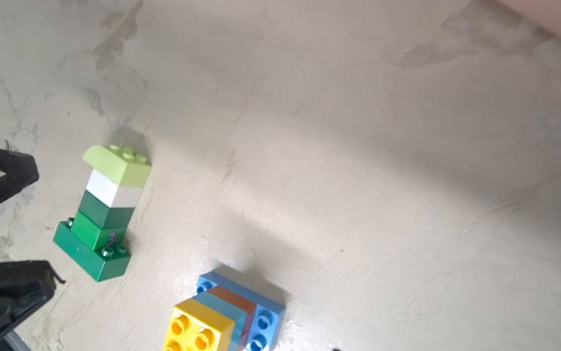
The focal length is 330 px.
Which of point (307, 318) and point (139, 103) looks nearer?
point (307, 318)

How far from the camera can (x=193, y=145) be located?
26.9 cm

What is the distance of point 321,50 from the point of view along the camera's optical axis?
0.817 feet

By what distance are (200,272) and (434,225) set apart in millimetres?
164

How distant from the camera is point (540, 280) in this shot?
209 millimetres

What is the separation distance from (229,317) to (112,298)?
6.02 inches

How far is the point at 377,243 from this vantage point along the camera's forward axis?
9.01 inches

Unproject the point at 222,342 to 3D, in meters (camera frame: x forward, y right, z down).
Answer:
(0.176, -0.032, 0.085)

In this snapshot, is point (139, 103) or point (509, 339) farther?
point (139, 103)

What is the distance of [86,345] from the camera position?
11.10 inches

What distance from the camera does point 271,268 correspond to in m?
0.244

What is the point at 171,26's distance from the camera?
0.932 feet

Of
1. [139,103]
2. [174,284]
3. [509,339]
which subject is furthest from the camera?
[139,103]

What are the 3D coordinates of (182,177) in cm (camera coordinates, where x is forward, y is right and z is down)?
(26.9, -8.3, 0.1)

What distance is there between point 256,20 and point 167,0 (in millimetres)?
89

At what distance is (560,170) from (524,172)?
0.048 feet

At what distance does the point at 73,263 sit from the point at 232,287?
176mm

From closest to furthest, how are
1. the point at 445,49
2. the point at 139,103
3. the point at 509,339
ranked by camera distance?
the point at 509,339
the point at 445,49
the point at 139,103

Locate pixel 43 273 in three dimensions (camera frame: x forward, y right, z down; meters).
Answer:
(0.098, -0.080, 0.031)

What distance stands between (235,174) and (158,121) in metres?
0.086

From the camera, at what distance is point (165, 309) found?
263 millimetres

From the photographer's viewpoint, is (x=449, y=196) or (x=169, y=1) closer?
(x=449, y=196)

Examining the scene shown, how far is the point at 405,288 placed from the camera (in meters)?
0.223
